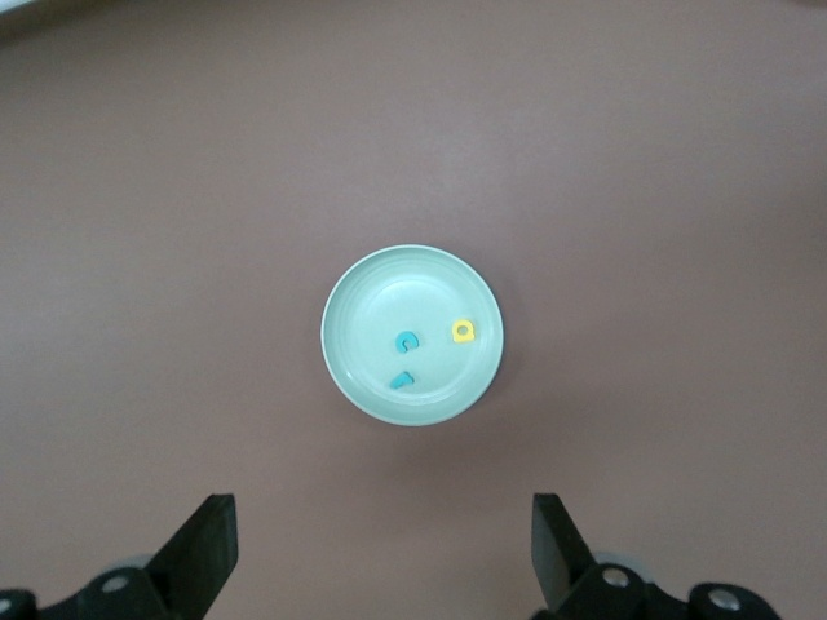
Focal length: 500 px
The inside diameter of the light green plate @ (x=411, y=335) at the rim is 7 inches.
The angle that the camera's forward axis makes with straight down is 8°.
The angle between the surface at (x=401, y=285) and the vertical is 87°.
